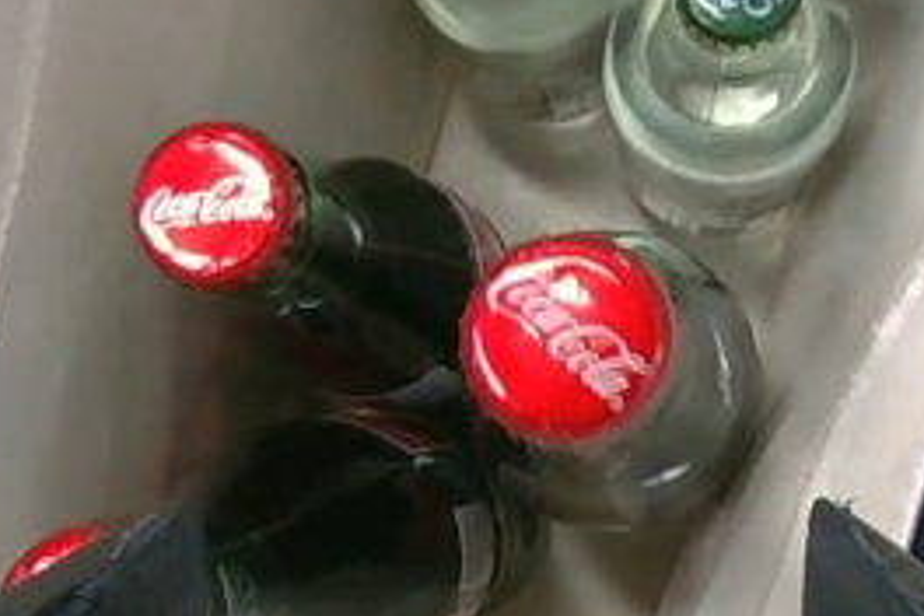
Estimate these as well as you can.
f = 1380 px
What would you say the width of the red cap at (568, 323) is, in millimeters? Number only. 26
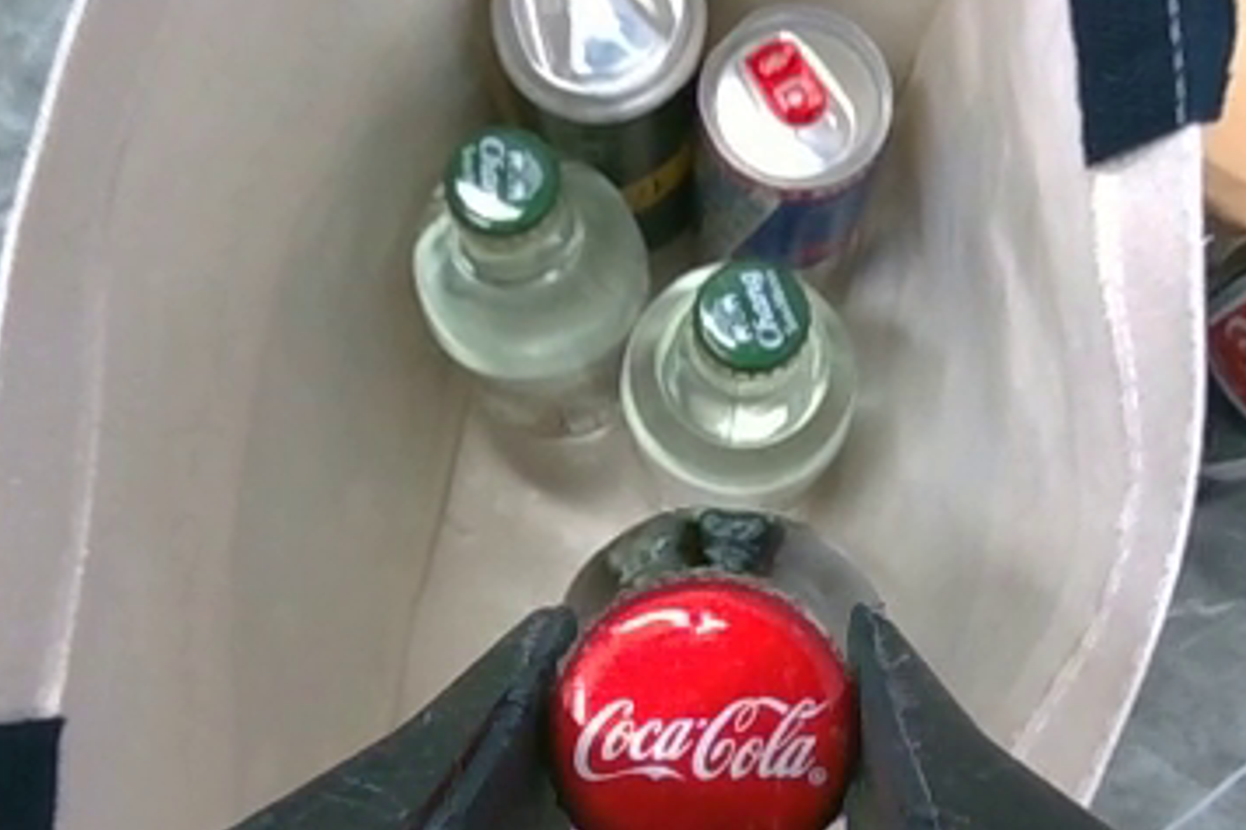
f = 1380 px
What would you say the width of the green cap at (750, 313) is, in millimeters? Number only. 27
